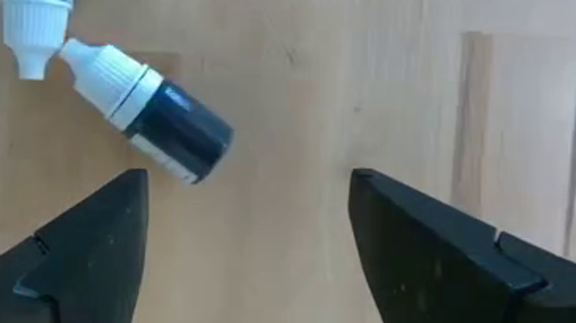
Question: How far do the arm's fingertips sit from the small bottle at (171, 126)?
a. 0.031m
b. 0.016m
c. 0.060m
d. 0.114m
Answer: a.

